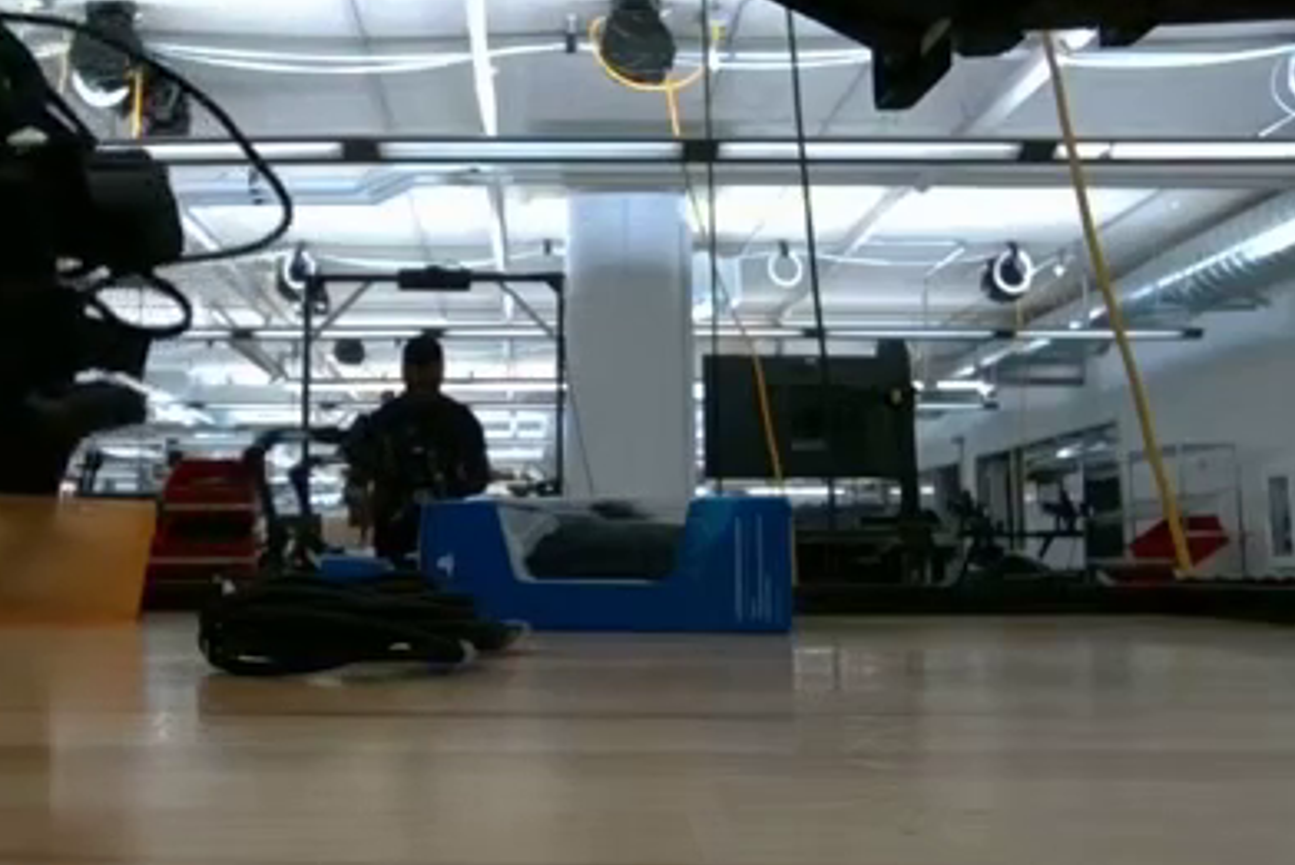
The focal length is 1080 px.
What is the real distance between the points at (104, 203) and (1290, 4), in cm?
56.2
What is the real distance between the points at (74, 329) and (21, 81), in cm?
13.5
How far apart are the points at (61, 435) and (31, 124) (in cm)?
17.3
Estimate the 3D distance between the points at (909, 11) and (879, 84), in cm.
9.7
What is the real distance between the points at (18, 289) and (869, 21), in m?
0.458
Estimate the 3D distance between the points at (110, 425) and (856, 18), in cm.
41.7
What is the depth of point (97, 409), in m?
0.570
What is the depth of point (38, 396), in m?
0.562
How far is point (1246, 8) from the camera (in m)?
0.349
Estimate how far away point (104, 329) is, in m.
0.640
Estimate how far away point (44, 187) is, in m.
0.594
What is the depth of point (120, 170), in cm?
64.8
